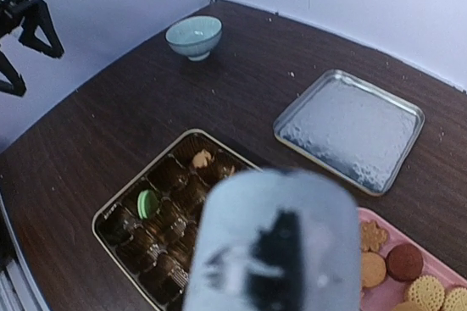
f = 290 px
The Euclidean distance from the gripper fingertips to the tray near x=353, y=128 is 0.352 meters.
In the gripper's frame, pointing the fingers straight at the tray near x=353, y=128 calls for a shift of 0.126 meters to the right and 0.067 meters down.
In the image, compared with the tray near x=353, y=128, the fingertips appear lower.
